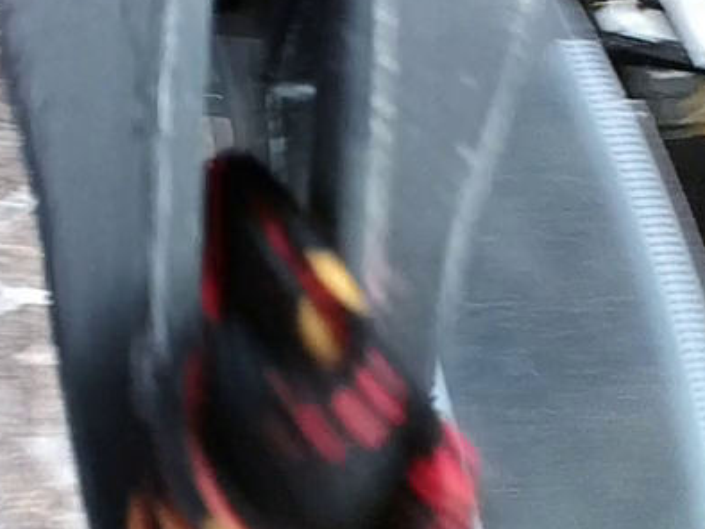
The surface at (627, 4) appears at a camera distance of 73.1 centimeters.
The surface at (74, 333) appears at a camera distance of 4.6 centimeters.
The surface at (645, 472) appears at a camera distance of 49.3 centimeters.
The surface at (600, 233) appears at a camera distance of 55.9 centimeters.
The surface at (430, 140) appears at a camera distance of 4.4 centimeters.
The surface at (530, 367) appears at a camera distance of 46.8 centimeters.
